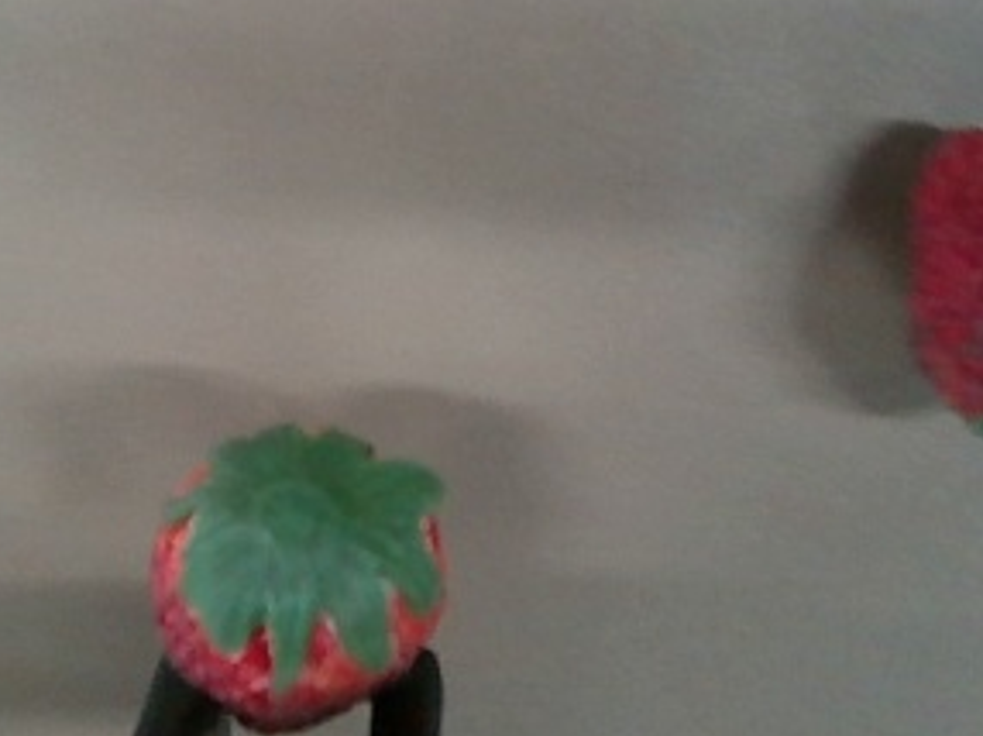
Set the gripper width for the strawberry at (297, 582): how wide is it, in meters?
0.032 meters
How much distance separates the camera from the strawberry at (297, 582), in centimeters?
13.9 centimeters
